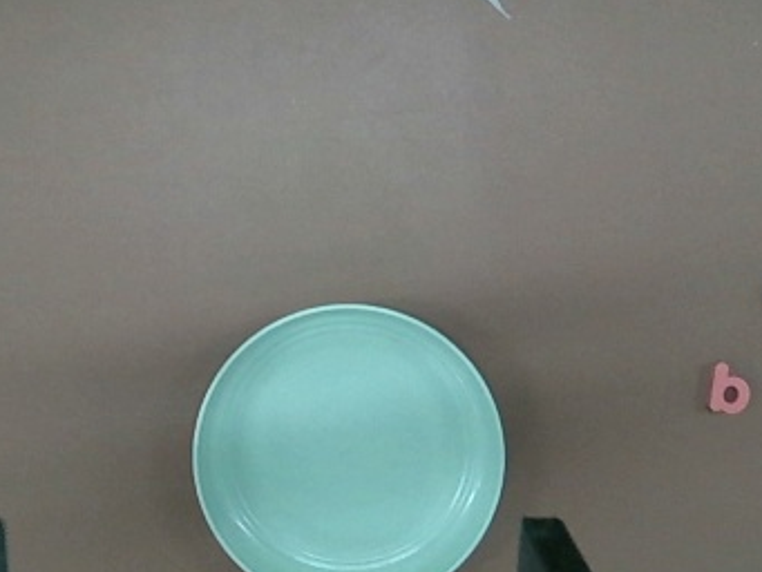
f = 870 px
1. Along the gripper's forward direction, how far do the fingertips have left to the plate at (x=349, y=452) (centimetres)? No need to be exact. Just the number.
39
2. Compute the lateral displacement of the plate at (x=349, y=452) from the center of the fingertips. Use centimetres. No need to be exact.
right by 3
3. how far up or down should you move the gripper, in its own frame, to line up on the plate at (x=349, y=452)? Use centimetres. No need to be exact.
down by 13
